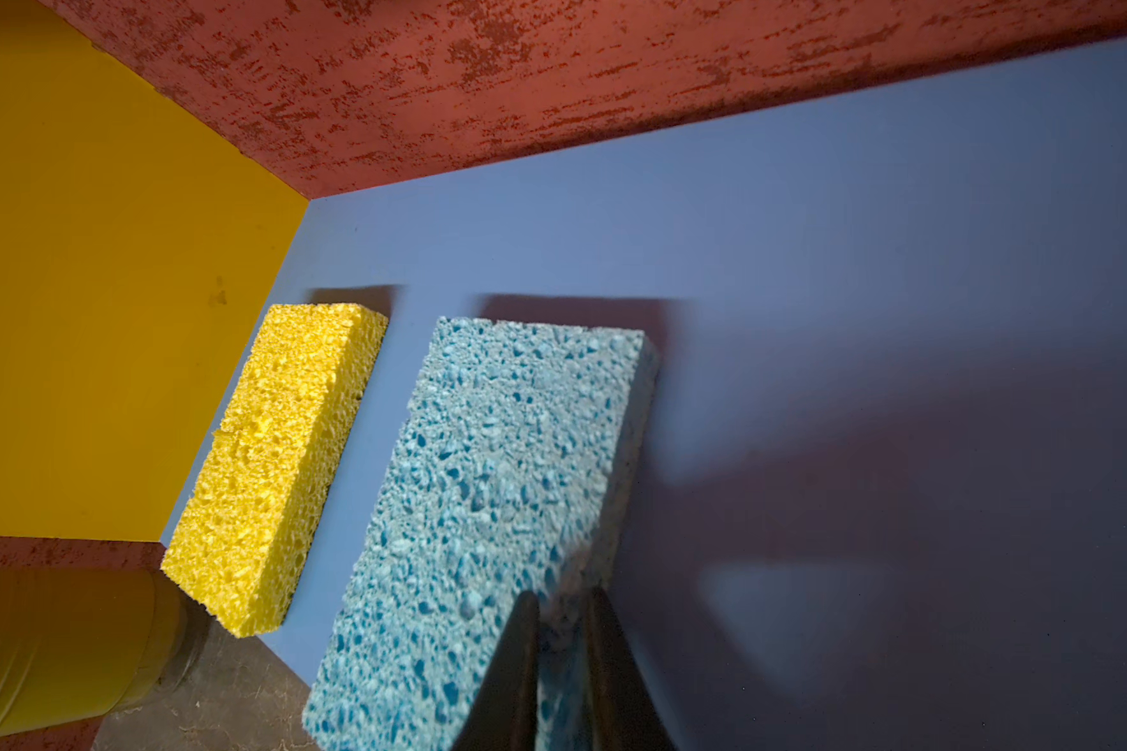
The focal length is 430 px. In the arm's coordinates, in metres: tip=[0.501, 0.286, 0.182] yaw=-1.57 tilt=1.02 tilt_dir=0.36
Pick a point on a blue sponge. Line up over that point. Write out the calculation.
Blue sponge: pixel (479, 517)
Going straight down, the gripper lands at: (548, 617)
Error right in the image ≈ -0.018 m
Error up in the image ≈ 0.021 m
Image right, in the arm's axes = (cos(yaw), sin(yaw)) = (cos(-1.57), sin(-1.57)) = (0.001, -1.000)
Image up, in the arm's axes = (-sin(yaw), cos(yaw)) = (1.000, 0.001)
Move = error right × image right + error up × image up = -0.018 × (0.001, -1.000) + 0.021 × (1.000, 0.001) = (0.021, 0.018) m
New position = tip + move = (0.501, 0.286) + (0.021, 0.018) = (0.522, 0.304) m
Length of the move = √(0.021² + 0.018²) = 0.028 m
Lined up before the move (within 0.02 m)? 0.028 ≥ 0.02, so no
